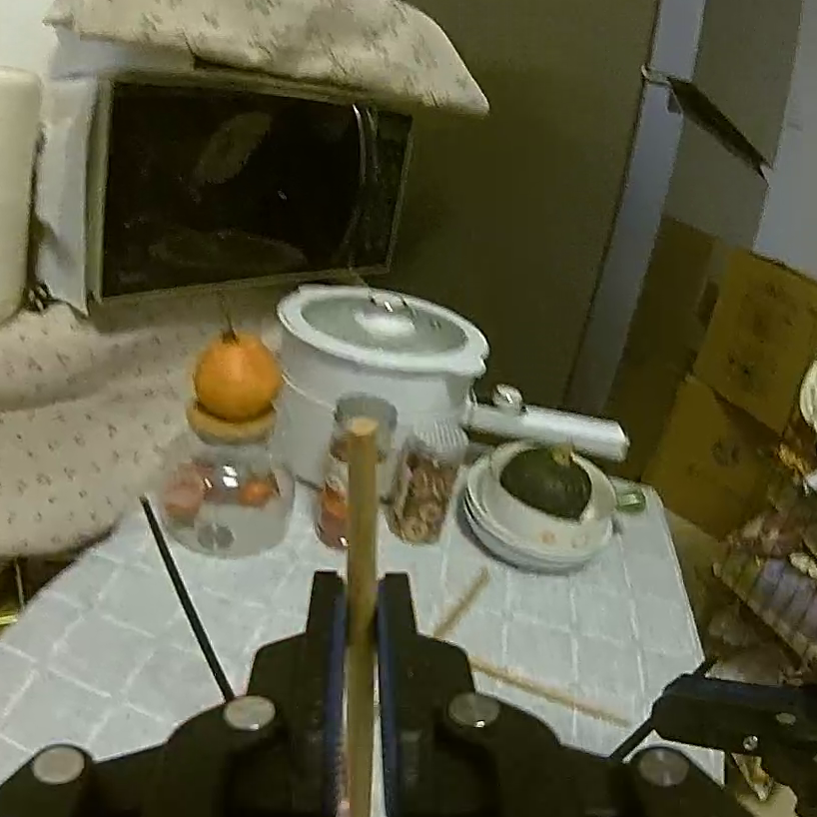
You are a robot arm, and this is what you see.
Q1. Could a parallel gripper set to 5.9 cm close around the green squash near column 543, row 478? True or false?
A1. false

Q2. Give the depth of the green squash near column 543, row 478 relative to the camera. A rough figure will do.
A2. 60 cm

